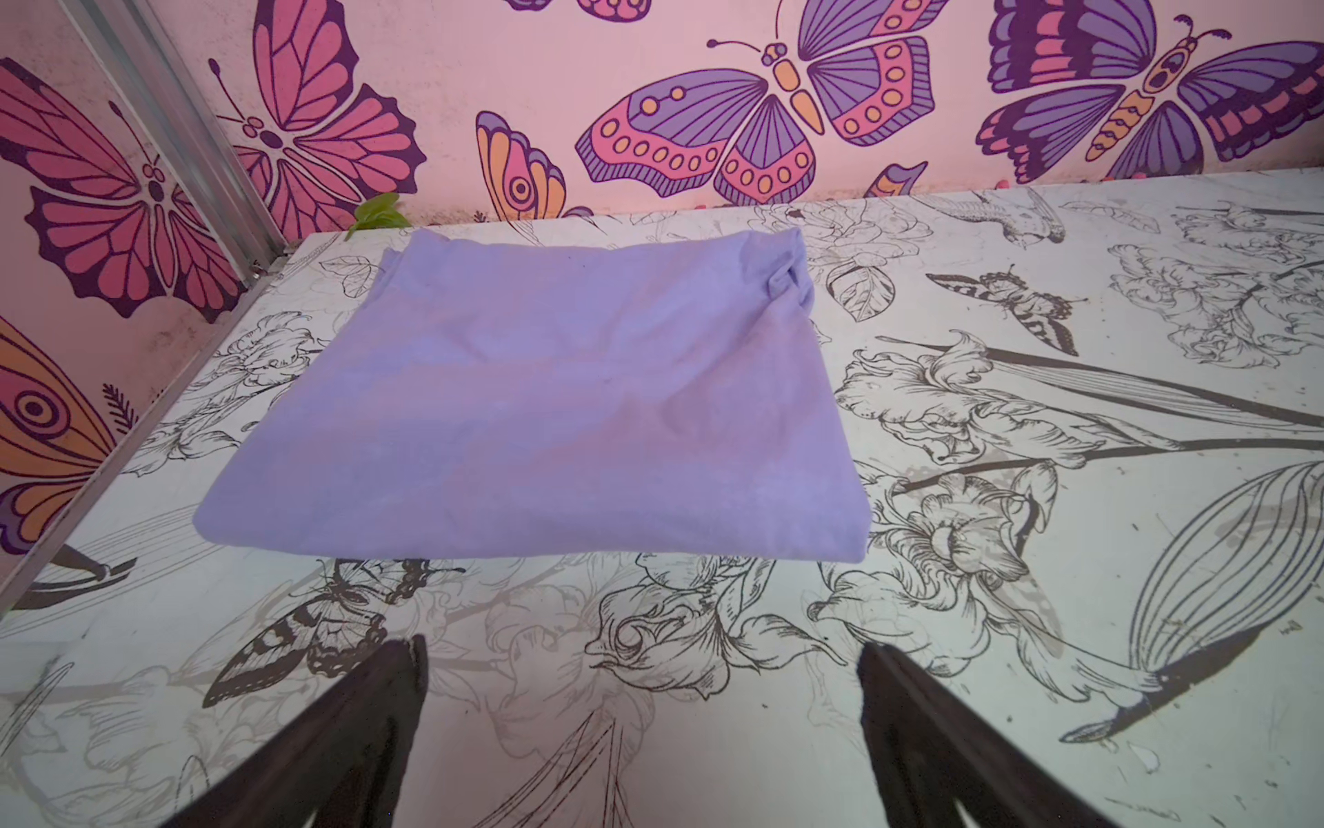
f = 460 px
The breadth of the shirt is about 0.25 m.
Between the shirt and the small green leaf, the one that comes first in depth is the shirt.
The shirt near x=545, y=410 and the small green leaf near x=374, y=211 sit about 0.31 m from each other.
